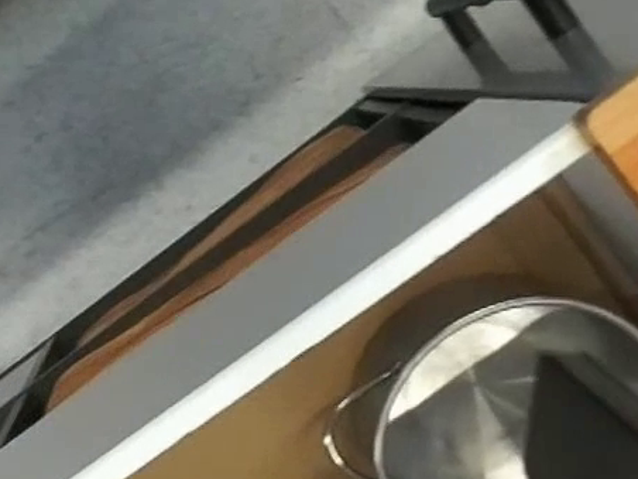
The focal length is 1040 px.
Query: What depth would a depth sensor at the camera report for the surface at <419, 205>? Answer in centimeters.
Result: roughly 44.2 cm
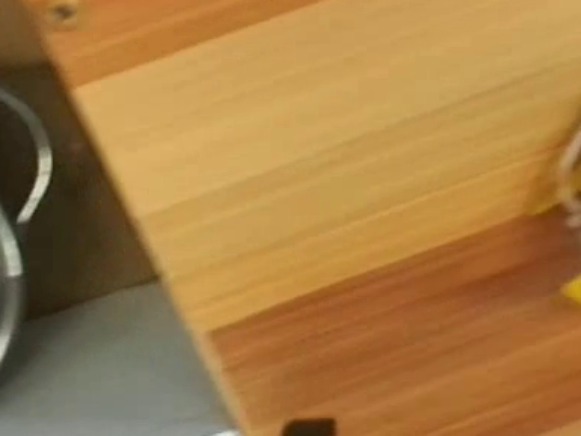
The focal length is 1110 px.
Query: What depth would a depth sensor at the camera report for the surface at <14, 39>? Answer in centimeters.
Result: roughly 31.1 cm
